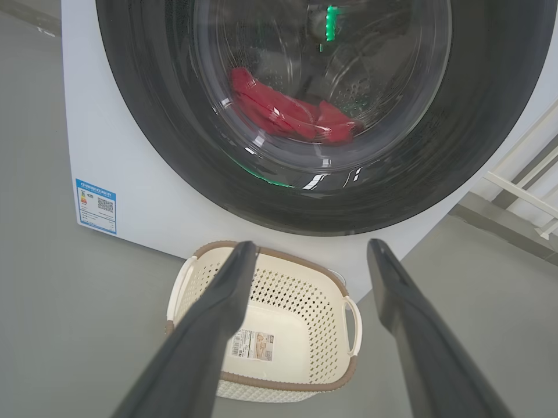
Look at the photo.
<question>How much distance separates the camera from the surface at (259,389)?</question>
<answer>The surface at (259,389) sits about 38.0 centimetres away.</answer>
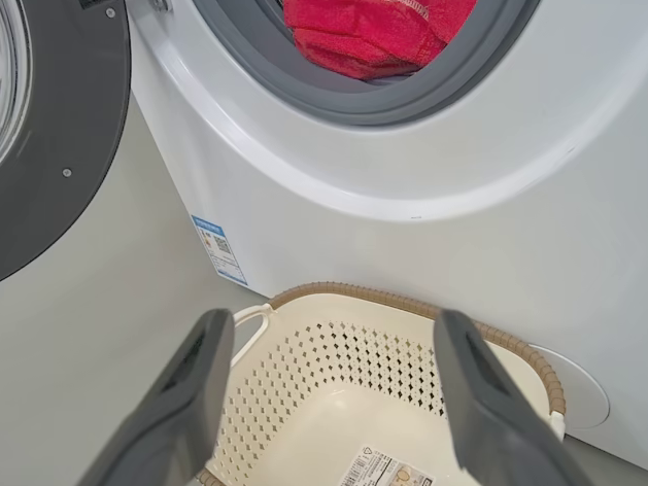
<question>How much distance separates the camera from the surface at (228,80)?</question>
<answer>The surface at (228,80) sits about 51.2 centimetres away.</answer>
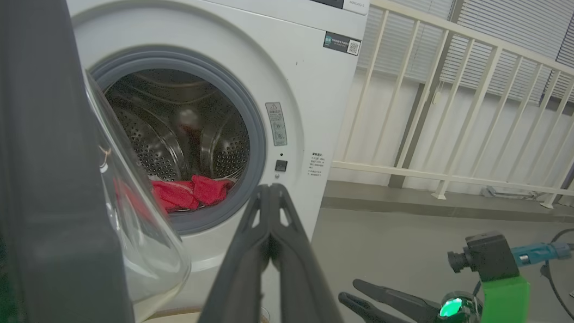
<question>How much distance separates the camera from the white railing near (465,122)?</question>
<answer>The white railing near (465,122) sits about 151.4 centimetres away.</answer>
